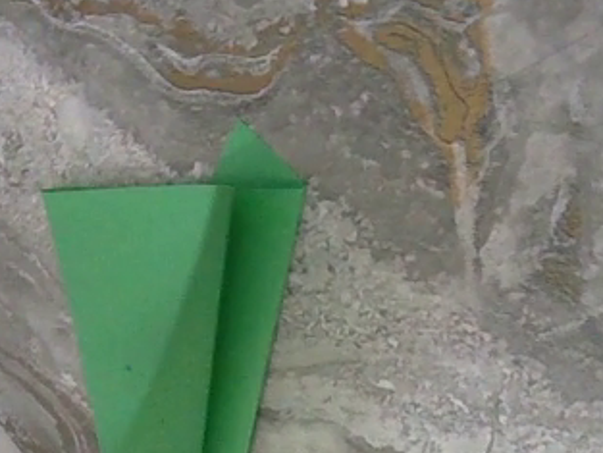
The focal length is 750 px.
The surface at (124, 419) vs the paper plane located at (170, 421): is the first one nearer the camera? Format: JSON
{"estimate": false}
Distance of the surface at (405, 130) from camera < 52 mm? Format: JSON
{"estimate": false}
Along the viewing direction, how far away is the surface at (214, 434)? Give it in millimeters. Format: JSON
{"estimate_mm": 172}
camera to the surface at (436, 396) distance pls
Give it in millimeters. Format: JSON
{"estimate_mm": 135}
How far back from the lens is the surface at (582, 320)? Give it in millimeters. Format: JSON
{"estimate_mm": 115}
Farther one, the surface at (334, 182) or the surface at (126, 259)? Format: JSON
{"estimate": "surface at (126, 259)"}
